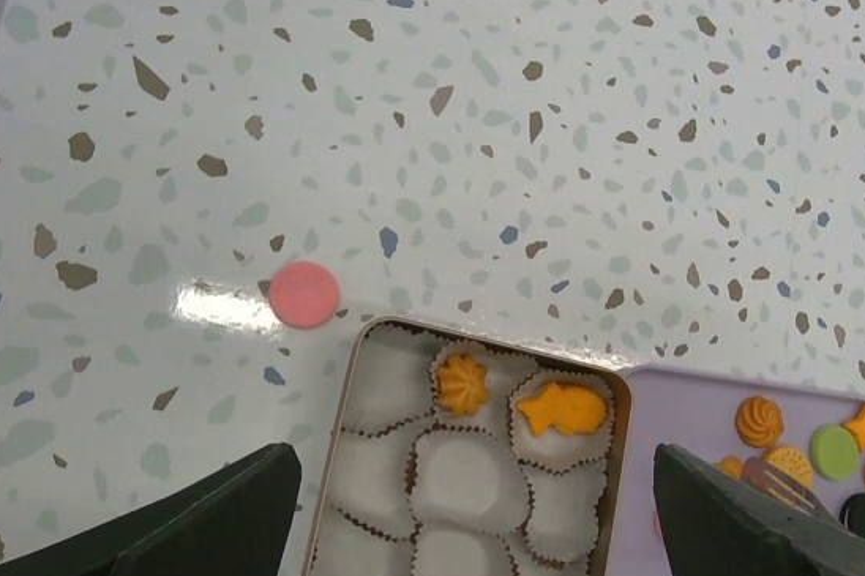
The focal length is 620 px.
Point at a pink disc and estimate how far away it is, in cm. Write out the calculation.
Position in the image: (302, 288)
Edges: (269, 295), (338, 295)
Span in the image = 338 - 269 = 69 px
Actual span ≈ 4.4 cm
Distance from the camera = focal length · actual span / span in the image = 620 · 4.4 / 69 = 39.5 cm
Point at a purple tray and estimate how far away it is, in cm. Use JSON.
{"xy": [684, 409], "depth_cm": 47.9}
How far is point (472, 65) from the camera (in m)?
0.464
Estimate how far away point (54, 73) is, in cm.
38.1
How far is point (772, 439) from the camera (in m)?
0.489
